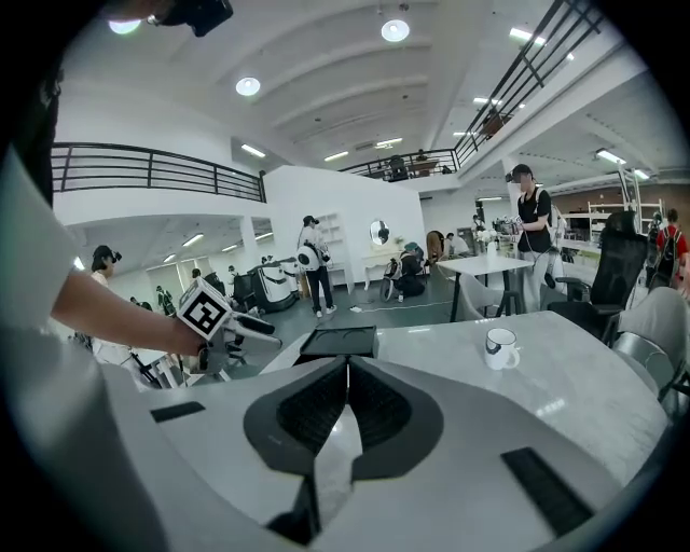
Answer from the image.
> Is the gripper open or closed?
Closed, with the tips together.
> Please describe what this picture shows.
The picture shows a wide-angle view from a gripper over a pale table with a mug and a dark, flat rectangular object, in a large white room where several people are standing or crouching among tables and chairs.
> What's the depth of the spot at (333, 276) in this frame?
Roughly 14.5 feet.
> how far away is the point at (339, 341) from the camera in this shot
1.8 feet.
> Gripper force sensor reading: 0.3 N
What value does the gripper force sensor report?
The gripper force sensor reports 0.3 N.
> Is the gap between the camera and the spot at (429, 211) smaller than 40 feet? Reply YES or NO.
YES
> If I'm looking through this camera, how far away is the spot at (363, 301)?
Somewhere near 10.2 feet.
